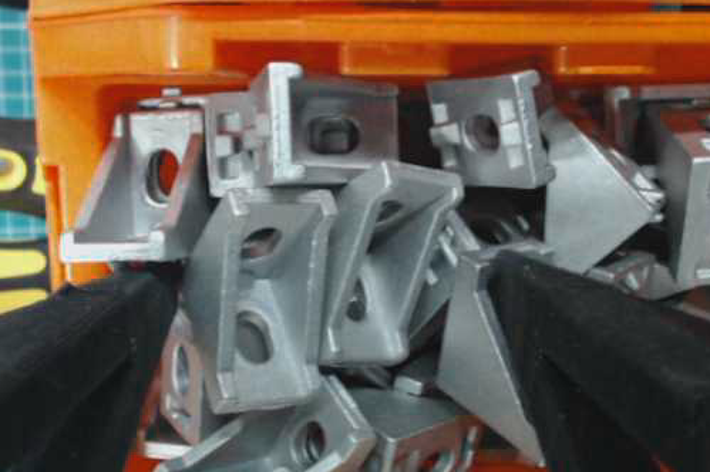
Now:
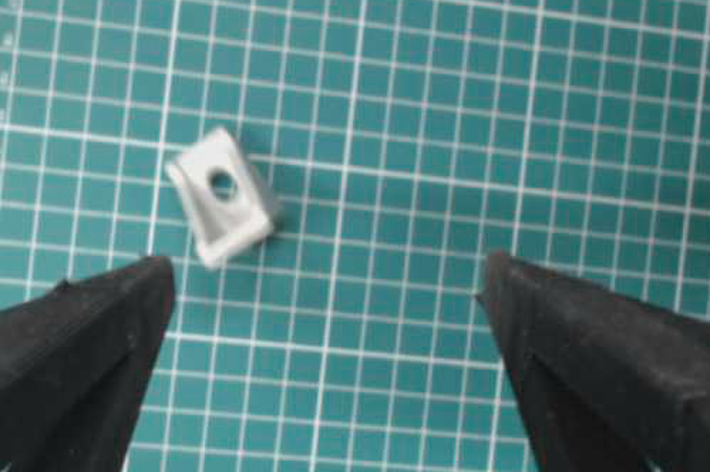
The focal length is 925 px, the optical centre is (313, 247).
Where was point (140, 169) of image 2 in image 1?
out of view
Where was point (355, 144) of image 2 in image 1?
out of view
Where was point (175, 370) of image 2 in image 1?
out of view
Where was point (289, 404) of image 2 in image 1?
out of view
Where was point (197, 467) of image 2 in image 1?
out of view
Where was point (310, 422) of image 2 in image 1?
out of view
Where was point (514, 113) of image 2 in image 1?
out of view
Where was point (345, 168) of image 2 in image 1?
out of view
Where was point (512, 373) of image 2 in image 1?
on the gripper
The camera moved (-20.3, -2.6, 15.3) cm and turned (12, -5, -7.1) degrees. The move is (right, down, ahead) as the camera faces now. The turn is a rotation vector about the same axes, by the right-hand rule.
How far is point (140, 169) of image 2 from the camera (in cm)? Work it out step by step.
In image 1: out of view, so can't triangulate
Depth by eye ~ 23.3 cm
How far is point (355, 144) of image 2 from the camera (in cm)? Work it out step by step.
In image 1: out of view, so can't triangulate
Depth by eye ~ 23.8 cm
